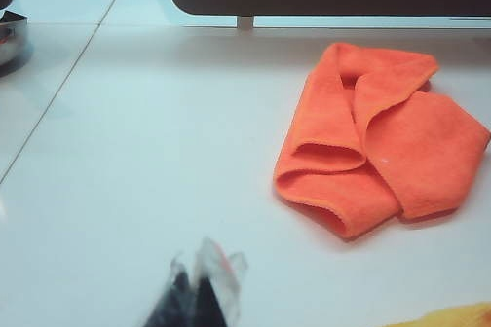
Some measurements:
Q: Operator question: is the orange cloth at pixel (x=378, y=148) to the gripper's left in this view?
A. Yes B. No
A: B
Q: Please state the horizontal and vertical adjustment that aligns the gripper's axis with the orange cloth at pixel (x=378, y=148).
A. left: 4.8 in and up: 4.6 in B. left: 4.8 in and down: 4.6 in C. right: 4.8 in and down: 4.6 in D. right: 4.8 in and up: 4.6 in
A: C
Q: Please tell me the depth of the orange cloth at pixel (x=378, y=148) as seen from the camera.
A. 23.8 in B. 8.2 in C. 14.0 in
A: C
